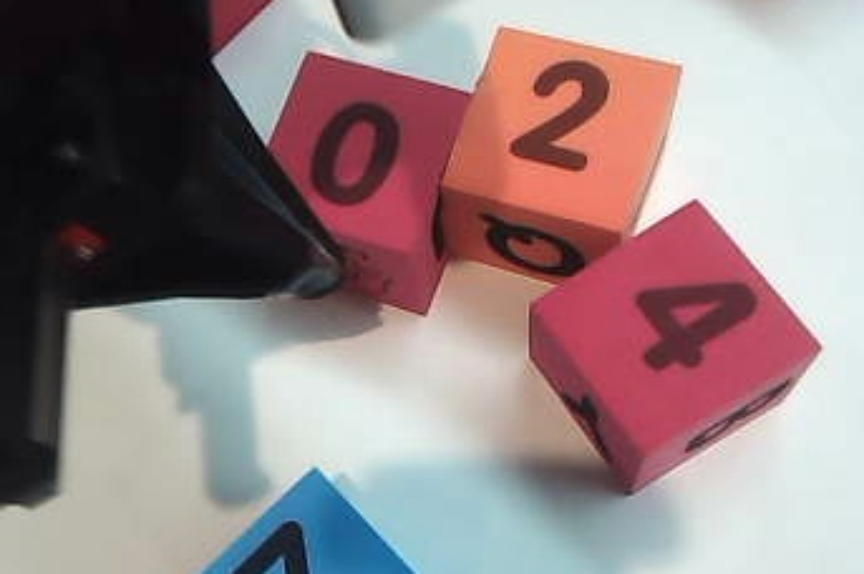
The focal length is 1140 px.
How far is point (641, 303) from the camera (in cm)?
29.0
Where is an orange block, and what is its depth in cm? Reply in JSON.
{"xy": [552, 162], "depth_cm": 30.5}
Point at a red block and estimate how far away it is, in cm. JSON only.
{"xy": [363, 137], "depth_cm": 32.1}
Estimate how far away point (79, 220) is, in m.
0.204
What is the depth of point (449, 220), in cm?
33.1
